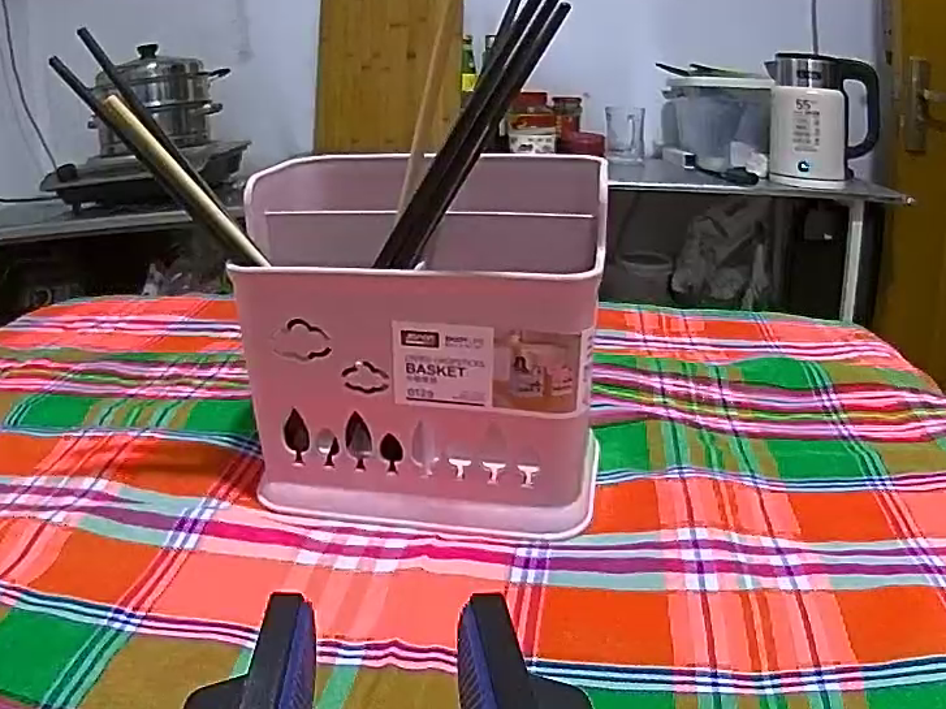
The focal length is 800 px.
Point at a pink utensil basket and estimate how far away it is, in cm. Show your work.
Pixel: (424, 394)
Edges: (242, 333), (590, 348)
Apparent size = √((590 - 242)² + (348 - 333)²) = 348 px
Actual size ≈ 13.9 cm
Depth = focal length · actual size / apparent size = 800 · 13.9 / 348 = 32.0 cm
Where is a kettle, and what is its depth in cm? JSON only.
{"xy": [808, 112], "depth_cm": 115.6}
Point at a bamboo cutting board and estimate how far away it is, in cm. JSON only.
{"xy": [381, 12], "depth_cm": 156.7}
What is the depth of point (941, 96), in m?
1.16
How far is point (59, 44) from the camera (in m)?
1.69
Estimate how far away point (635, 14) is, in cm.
152.5
